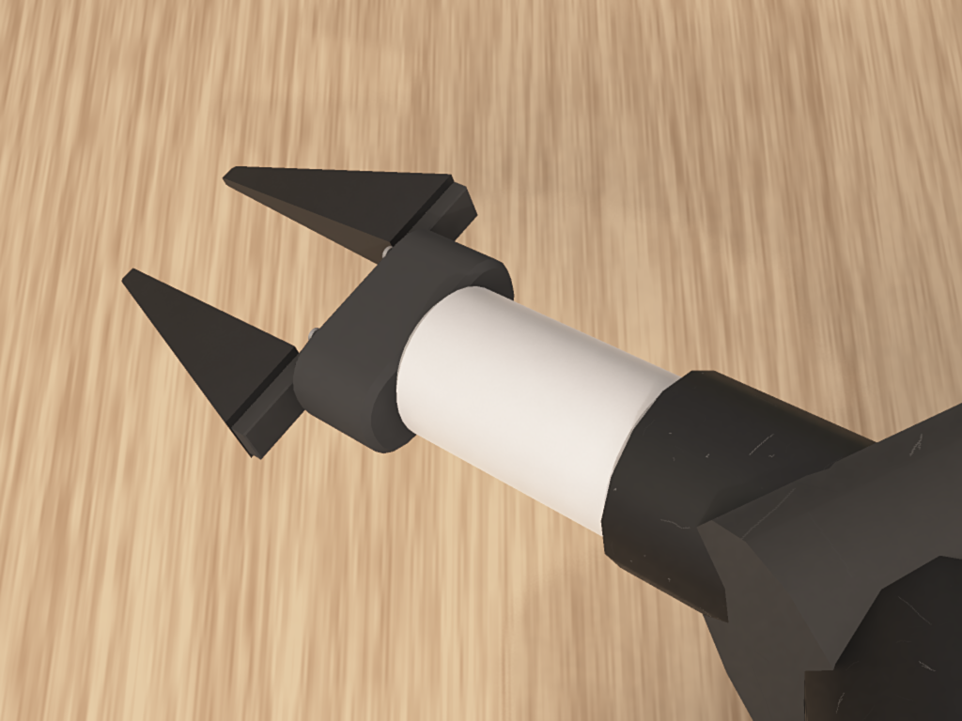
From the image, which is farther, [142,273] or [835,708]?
[142,273]

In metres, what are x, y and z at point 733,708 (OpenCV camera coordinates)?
(0.095, 0.131, 0.518)

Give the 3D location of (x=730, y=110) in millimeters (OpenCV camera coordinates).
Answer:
(116, -117, 639)

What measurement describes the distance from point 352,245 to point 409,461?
0.148 meters

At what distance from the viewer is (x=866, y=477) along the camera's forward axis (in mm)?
296

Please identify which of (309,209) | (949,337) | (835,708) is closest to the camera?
(835,708)

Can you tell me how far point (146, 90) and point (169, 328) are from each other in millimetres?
253

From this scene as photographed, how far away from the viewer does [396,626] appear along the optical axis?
53.0 centimetres

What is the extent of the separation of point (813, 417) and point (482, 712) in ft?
0.770

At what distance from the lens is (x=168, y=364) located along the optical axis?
578mm

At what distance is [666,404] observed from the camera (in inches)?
12.95

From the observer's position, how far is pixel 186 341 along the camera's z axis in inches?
16.42

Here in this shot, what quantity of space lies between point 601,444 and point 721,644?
5.6cm

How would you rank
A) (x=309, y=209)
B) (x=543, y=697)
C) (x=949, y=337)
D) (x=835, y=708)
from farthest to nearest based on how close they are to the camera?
1. (x=949, y=337)
2. (x=543, y=697)
3. (x=309, y=209)
4. (x=835, y=708)

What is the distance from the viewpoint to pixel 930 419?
0.313 m

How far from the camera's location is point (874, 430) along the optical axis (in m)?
0.569

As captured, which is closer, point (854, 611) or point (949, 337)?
point (854, 611)

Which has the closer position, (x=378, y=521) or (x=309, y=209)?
(x=309, y=209)

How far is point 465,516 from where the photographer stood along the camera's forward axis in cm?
55.0

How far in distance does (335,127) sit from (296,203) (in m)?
0.199

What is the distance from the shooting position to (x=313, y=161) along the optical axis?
0.624 metres

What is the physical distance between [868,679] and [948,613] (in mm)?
21

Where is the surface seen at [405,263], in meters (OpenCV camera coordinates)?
(-0.022, -0.028, 0.398)
